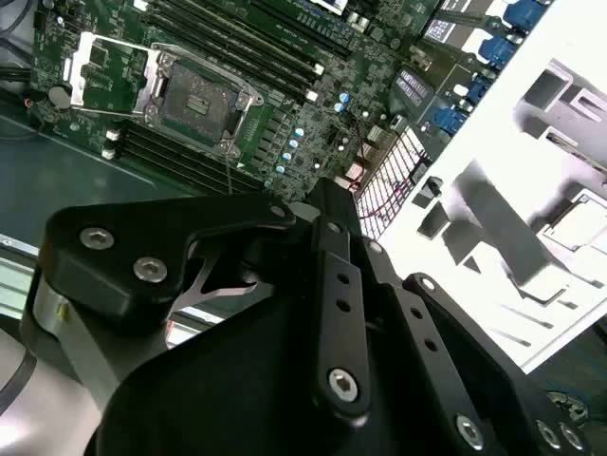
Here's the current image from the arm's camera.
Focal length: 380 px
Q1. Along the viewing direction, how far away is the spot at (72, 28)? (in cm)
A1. 30.1

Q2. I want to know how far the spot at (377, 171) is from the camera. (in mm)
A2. 323

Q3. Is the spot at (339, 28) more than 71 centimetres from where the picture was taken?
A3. No.

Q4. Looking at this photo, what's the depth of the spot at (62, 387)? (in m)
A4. 0.397

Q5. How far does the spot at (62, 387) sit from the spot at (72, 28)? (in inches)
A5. 13.9

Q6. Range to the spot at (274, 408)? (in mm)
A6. 65

